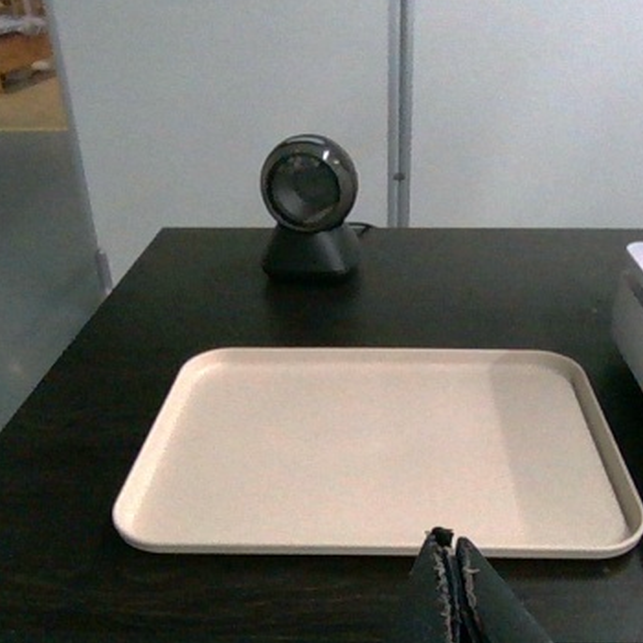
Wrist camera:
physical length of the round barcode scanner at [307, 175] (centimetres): 14
